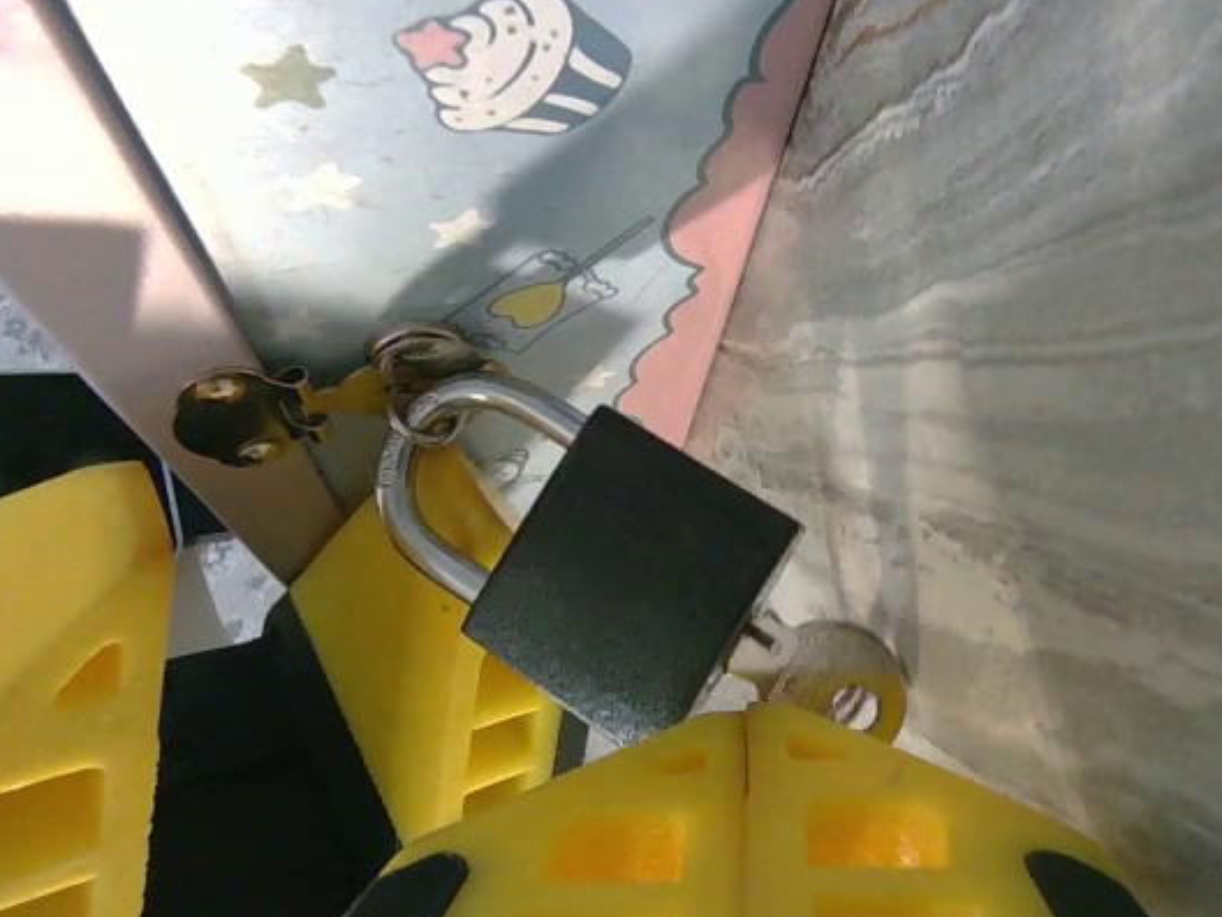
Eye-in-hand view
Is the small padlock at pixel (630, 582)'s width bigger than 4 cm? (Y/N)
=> N
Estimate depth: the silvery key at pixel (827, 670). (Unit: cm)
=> 9.9 cm
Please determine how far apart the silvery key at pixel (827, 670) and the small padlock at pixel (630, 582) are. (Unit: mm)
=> 24 mm
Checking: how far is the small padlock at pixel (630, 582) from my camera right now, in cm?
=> 9.6 cm
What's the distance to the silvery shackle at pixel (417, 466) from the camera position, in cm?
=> 11.3 cm
